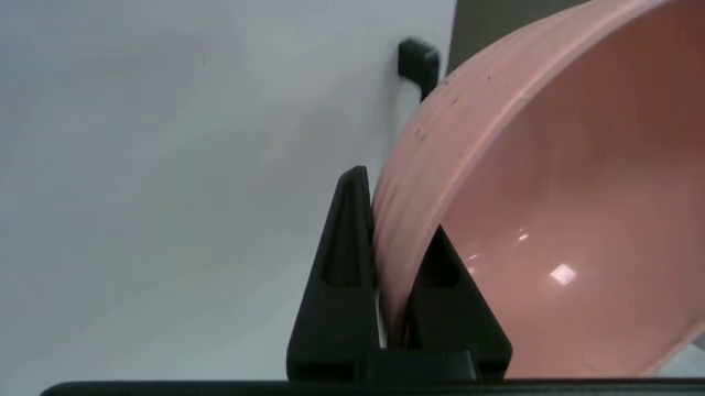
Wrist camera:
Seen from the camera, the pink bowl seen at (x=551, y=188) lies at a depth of six inches.
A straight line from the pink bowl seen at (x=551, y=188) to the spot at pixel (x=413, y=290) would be four inches long.
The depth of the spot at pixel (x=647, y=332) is five inches.
